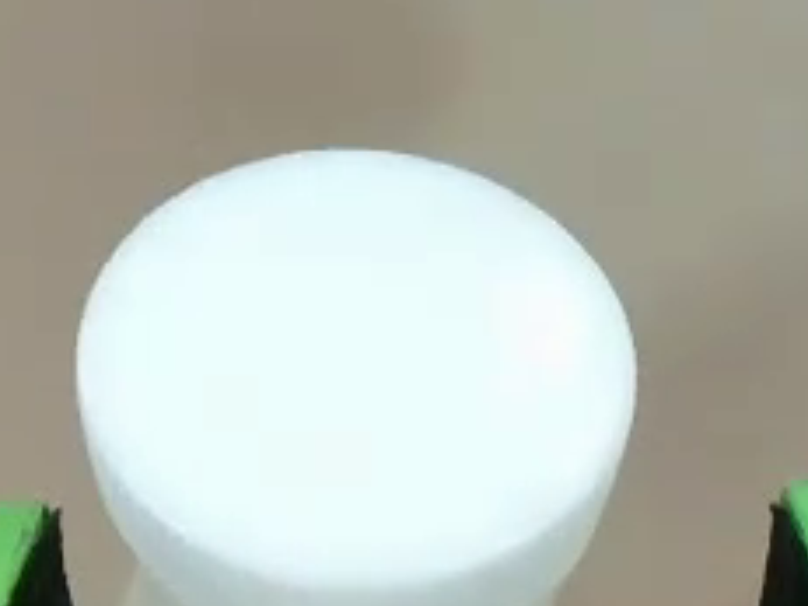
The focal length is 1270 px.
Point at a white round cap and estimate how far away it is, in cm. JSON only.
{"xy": [362, 369], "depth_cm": 10.8}
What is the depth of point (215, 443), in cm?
10.2
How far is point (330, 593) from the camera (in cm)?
9.5
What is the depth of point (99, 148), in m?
0.373
